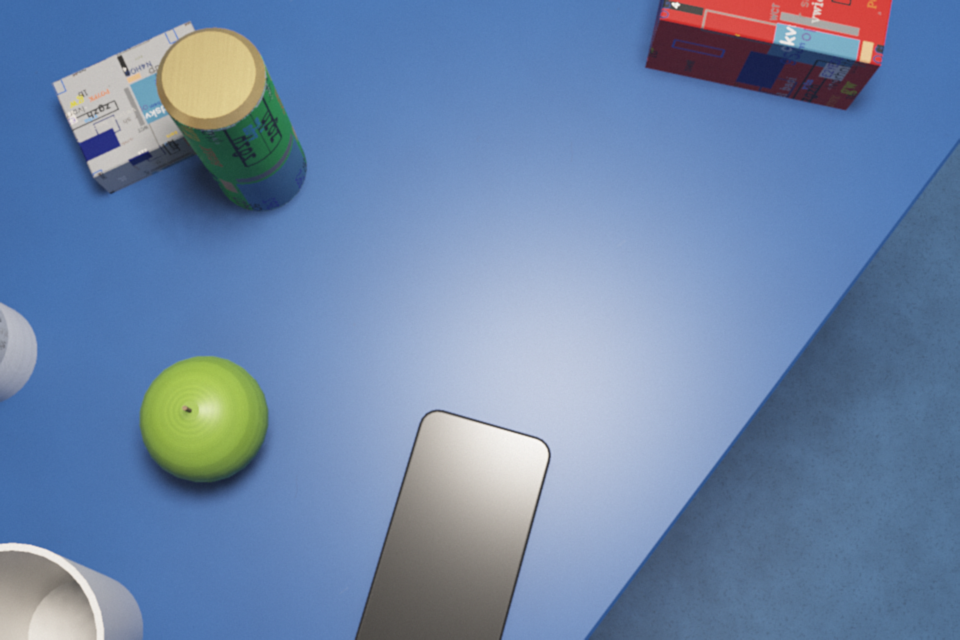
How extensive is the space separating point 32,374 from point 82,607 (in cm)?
13.6

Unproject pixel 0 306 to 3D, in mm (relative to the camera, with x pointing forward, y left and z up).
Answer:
(619, 263, 7)

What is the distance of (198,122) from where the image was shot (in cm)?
53.9

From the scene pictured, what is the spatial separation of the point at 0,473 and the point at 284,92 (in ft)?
0.901

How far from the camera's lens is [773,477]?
4.467 feet

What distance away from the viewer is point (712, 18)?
24.52 inches

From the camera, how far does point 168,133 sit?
2.119 ft

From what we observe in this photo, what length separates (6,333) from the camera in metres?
0.609

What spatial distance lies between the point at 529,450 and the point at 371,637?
132 mm

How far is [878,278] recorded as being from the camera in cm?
141.4

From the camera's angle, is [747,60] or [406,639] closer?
[406,639]

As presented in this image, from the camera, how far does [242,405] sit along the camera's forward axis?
58.9 cm

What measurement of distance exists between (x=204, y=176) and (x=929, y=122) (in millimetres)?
434

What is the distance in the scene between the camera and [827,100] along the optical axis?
670mm

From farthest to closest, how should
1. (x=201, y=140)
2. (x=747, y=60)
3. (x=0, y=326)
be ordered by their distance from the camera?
(x=747, y=60) > (x=0, y=326) > (x=201, y=140)

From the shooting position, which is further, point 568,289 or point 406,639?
point 568,289

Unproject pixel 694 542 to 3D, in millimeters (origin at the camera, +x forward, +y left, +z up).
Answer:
(1346, -256, -265)
